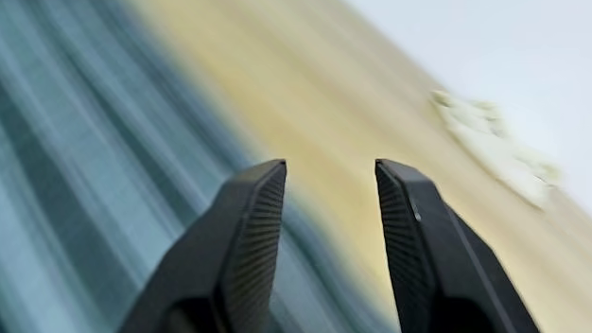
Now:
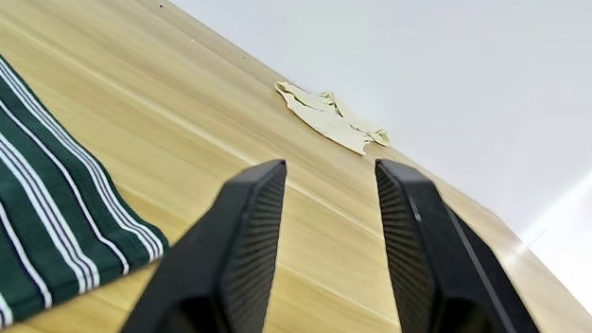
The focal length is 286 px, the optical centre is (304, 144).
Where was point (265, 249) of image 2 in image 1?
on the gripper
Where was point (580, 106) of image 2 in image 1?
out of view
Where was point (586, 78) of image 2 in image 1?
out of view
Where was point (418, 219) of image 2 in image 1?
on the gripper
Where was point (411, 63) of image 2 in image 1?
out of view
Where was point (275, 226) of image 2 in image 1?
on the gripper
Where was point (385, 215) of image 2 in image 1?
on the gripper
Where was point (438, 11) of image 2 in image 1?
out of view
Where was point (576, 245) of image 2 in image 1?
out of view
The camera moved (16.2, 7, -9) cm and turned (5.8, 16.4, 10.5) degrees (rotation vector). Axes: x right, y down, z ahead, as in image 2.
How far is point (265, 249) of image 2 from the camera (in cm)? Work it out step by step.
In image 1: it moves with the camera, so can't triangulate
Depth ≈ 7.4 cm
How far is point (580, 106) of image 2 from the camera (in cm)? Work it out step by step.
In image 1: out of view, so can't triangulate
Depth ≈ 62.4 cm
